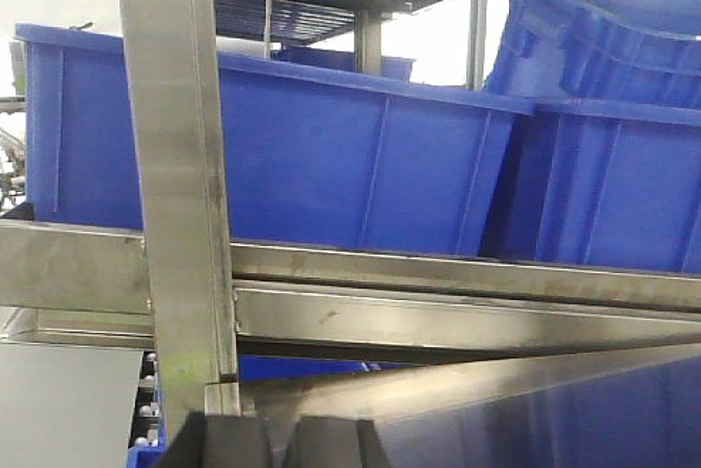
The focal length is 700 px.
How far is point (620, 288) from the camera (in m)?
0.602
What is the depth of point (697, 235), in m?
0.628
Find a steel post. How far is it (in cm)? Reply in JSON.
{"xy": [182, 199], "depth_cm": 48.3}
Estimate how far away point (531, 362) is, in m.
0.552
